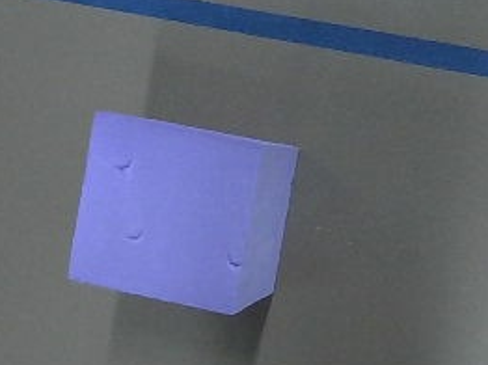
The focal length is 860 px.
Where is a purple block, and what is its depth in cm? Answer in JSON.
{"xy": [183, 209], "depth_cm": 29.5}
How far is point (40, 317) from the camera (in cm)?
37.0
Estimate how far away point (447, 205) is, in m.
0.341
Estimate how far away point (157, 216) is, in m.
0.297
